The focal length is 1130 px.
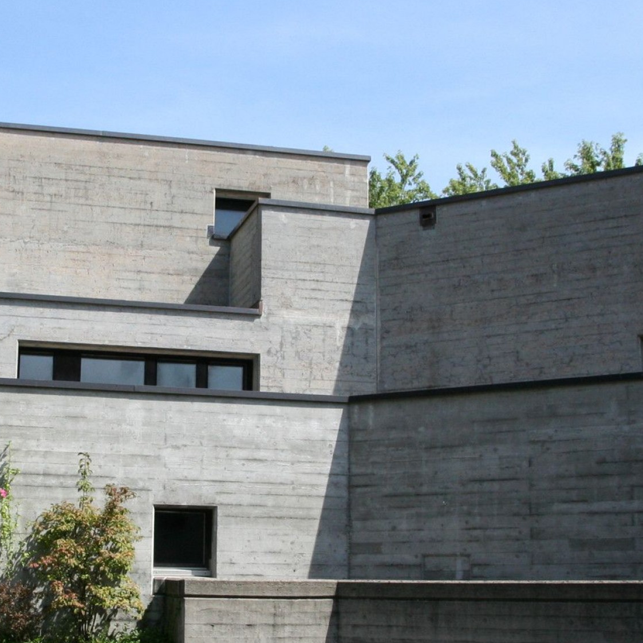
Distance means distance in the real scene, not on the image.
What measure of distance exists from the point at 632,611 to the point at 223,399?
6.57m

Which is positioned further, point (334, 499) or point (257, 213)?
point (257, 213)

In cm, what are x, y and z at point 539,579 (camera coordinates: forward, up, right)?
(1593, -363, 306)

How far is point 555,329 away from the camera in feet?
68.1

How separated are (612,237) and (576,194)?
107 cm

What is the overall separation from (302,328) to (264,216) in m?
2.32

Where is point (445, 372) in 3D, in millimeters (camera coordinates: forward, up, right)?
(21284, -960, 2311)

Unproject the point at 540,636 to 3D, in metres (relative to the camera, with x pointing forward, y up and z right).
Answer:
(14.28, -3.99, 2.76)

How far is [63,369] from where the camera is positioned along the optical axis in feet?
67.0

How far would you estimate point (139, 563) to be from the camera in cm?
1601

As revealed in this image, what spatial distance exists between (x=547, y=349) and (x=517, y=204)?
9.28 feet

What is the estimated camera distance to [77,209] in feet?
79.1

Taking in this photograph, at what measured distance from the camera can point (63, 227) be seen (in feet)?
78.6

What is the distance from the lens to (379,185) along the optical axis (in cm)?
4853

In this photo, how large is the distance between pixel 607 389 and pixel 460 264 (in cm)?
600

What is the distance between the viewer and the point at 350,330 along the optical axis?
2191cm

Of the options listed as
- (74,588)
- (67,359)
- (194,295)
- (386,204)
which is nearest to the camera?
(74,588)

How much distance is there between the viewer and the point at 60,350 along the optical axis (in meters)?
20.5

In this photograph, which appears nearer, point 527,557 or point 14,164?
point 527,557

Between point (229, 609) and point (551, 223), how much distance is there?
9999mm

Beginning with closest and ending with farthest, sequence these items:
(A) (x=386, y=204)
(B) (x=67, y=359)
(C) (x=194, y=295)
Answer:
(B) (x=67, y=359), (C) (x=194, y=295), (A) (x=386, y=204)

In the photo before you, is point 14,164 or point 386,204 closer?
point 14,164

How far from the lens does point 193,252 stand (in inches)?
968
